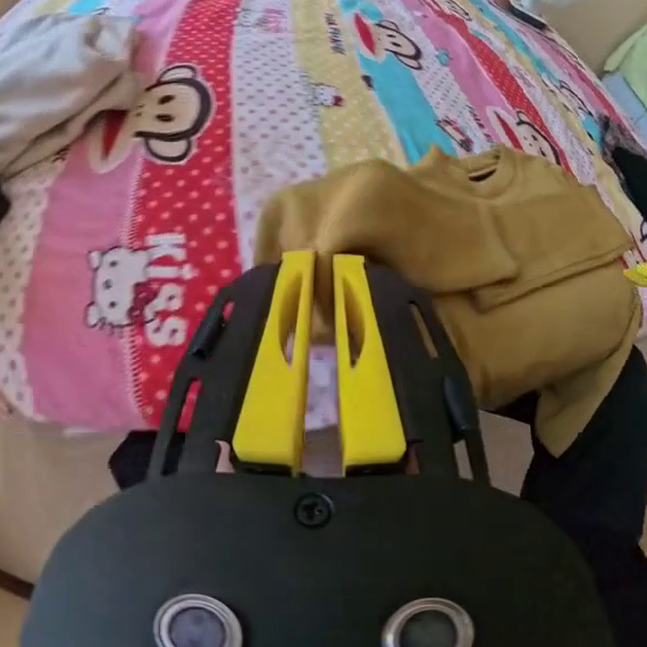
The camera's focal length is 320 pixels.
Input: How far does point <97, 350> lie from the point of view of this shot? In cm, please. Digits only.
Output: 24.4
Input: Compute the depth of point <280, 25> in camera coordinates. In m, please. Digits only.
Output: 0.417
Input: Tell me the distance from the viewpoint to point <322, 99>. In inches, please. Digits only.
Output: 14.8
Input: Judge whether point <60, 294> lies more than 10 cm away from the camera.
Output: Yep
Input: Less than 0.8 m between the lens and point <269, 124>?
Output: Yep
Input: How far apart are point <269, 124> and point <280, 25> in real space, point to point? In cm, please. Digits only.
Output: 30.6
